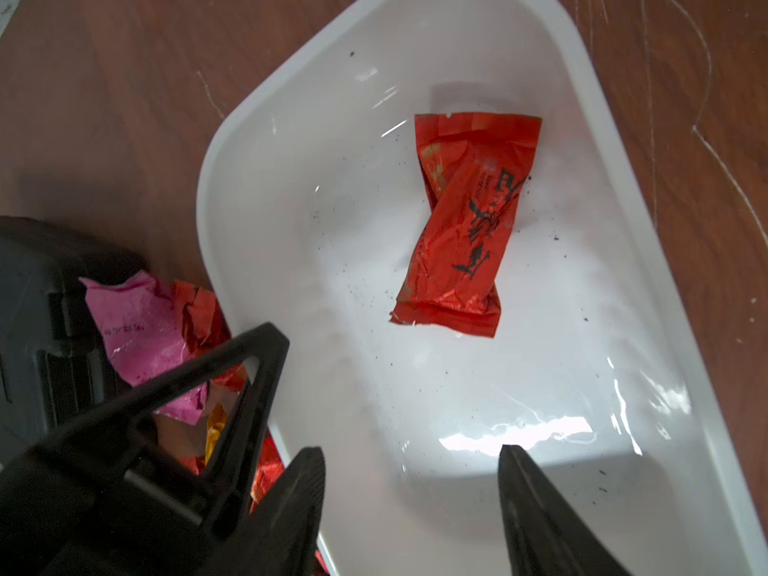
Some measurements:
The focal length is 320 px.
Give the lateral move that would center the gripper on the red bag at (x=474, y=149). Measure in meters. 0.024 meters to the right, roughly.
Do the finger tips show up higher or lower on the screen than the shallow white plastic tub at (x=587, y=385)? The finger tips are lower in the 2D image.
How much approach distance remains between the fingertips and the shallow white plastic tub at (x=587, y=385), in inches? Approximately 2.4 inches.
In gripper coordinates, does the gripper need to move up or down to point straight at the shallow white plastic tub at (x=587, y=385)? Shift down.
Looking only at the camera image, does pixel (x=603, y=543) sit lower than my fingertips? Yes.
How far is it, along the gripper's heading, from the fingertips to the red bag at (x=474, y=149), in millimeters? I'd say 83 millimeters.
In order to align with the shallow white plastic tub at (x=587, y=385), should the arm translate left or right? The answer is right.
